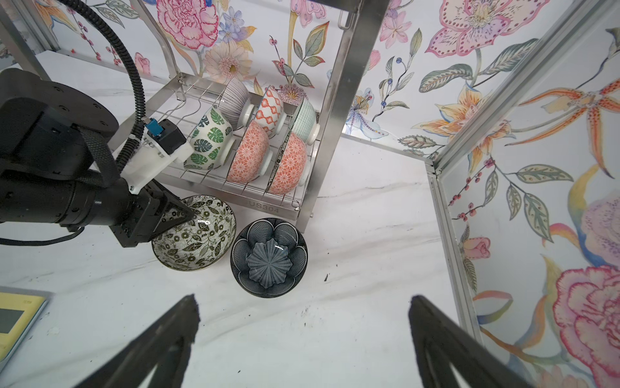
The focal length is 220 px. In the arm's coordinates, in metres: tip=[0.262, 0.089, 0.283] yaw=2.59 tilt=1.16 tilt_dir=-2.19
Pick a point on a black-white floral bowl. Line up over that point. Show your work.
Black-white floral bowl: pixel (270, 249)
Spot straight below the gripper: (267, 353)
Offset right in the picture ≈ -0.010 m
Offset up in the picture ≈ 0.134 m
Picture right, in the arm's axes = (cos(yaw), sin(yaw)) = (cos(2.59), sin(2.59)) = (-0.852, 0.524)
Picture up, in the arm's axes = (-sin(yaw), cos(yaw)) = (-0.524, -0.852)
Move = offset right × picture right + offset up × picture up = -0.010 × (-0.852, 0.524) + 0.134 × (-0.524, -0.852) = (-0.062, -0.119) m
New position = tip + move = (0.262, 0.089) + (-0.062, -0.119) = (0.200, -0.030) m
Length of the move = √((-0.062)² + (-0.119)²) = 0.134 m
Lined up already (within 0.02 m)? 0.134 ≥ 0.02, so no
